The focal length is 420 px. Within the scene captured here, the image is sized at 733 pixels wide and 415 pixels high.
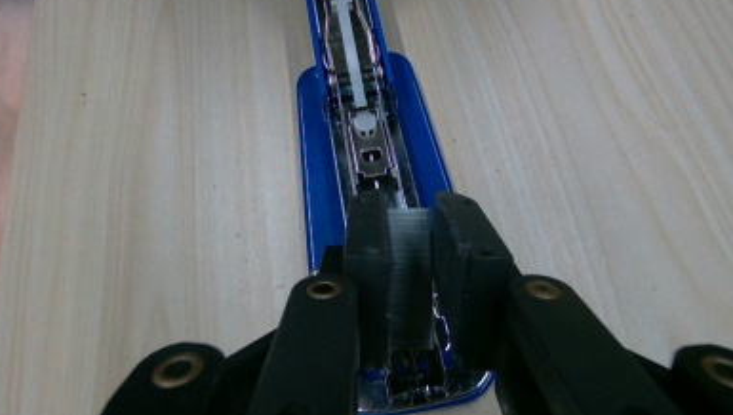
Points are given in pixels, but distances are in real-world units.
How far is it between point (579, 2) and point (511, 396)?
183mm

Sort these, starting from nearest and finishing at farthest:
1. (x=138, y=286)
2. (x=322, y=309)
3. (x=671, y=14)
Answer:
(x=322, y=309), (x=138, y=286), (x=671, y=14)

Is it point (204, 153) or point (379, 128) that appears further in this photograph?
point (204, 153)

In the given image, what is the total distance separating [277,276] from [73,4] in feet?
0.577

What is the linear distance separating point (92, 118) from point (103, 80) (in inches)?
0.77

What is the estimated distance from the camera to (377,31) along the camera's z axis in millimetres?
144

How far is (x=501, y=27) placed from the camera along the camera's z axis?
182 mm

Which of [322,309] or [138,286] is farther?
[138,286]

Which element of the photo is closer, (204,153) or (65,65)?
(204,153)

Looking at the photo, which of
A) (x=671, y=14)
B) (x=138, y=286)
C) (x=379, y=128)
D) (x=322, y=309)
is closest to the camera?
(x=322, y=309)

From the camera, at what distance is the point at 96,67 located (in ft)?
0.625

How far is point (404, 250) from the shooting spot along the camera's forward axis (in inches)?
3.83

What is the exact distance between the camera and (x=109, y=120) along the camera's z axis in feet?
0.593

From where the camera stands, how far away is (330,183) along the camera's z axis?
0.148 m

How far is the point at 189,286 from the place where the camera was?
0.155 metres

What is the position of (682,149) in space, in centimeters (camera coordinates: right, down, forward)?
(12.3, -2.3, 15.7)

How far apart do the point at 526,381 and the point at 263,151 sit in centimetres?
13.5

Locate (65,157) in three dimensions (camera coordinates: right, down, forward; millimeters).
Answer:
(-128, -22, 177)

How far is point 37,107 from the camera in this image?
0.186 meters

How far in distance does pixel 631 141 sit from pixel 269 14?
6.57 inches

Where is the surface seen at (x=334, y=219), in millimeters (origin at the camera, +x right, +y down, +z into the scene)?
(-10, 4, 134)

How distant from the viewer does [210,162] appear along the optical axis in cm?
17.1

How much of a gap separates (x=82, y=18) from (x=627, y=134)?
25.3cm
